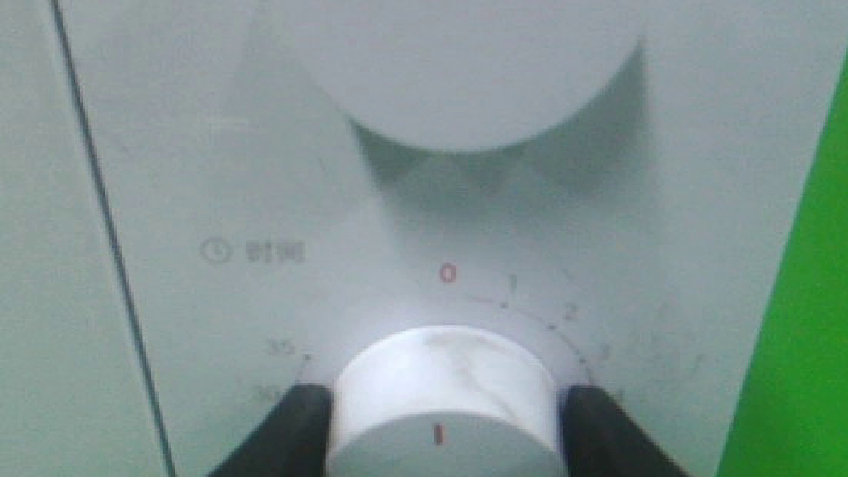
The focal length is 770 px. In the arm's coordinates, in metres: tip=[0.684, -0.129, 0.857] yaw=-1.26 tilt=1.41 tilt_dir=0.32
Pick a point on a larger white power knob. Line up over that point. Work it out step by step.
Larger white power knob: pixel (460, 8)
Spot straight below the gripper: (445, 439)
Error right in the image ≈ 0.003 m
Error up in the image ≈ -0.015 m, ignoring height (the point only appears above the landing spot because of the viewpoint)
Image right, in the arm's axes = (cos(yaw), sin(yaw)) = (cos(-1.26), sin(-1.26)) = (0.306, -0.952)
Image up, in the arm's axes = (-sin(yaw), cos(yaw)) = (0.952, 0.306)
Move = error right × image right + error up × image up = 0.003 × (0.306, -0.952) + (-0.015) × (0.952, 0.306) = (-0.013, -0.007) m
Goal = tip + move = (0.684, -0.129) + (-0.013, -0.007) = (0.671, -0.136) m
Length of the move = √((-0.013)² + (-0.007)²) = 0.015 m
Already lined up (within 0.02 m)? 0.015 < 0.02, so yes
